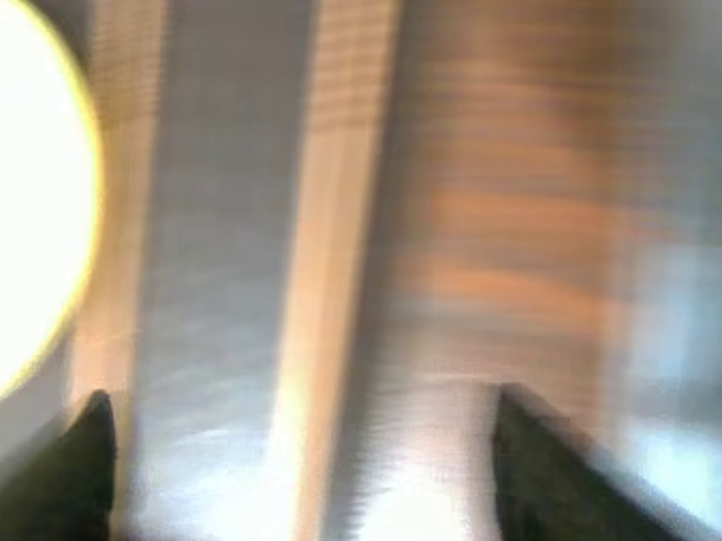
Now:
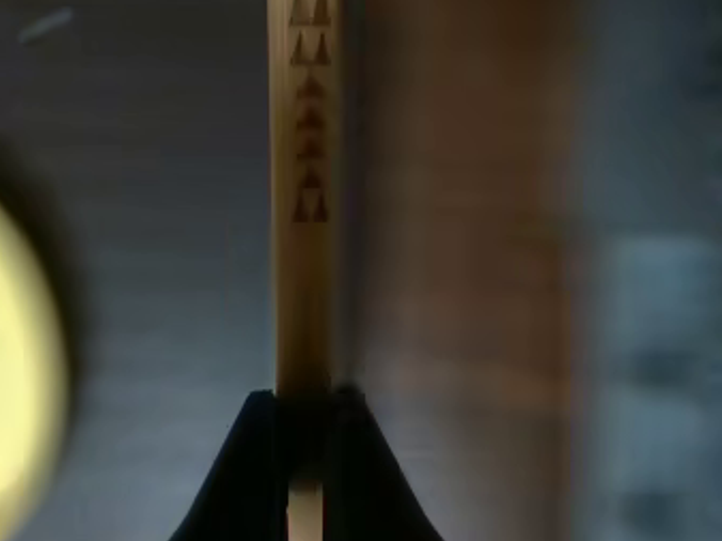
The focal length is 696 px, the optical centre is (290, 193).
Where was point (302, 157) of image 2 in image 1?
moved
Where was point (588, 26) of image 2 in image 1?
out of view
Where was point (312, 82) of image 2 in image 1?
moved
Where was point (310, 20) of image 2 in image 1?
moved
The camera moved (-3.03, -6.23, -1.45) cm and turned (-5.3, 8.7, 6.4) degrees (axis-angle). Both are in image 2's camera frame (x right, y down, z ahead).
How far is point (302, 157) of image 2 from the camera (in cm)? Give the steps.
Match in image 1: it moved, so can't triangulate
Depth ≈ 8.7 cm
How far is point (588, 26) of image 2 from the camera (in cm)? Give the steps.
Match in image 1: out of view, so can't triangulate
Depth ≈ 23.8 cm
